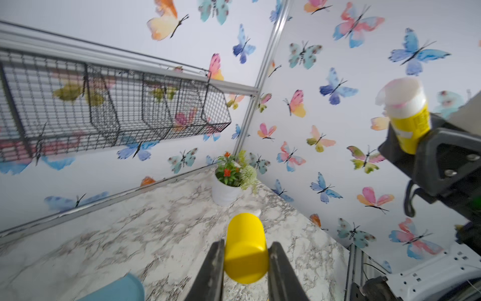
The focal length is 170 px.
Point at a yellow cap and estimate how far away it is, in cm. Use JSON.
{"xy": [246, 256], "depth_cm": 8.1}
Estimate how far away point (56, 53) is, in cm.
31.2
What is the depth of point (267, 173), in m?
1.008
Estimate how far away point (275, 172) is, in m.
0.978
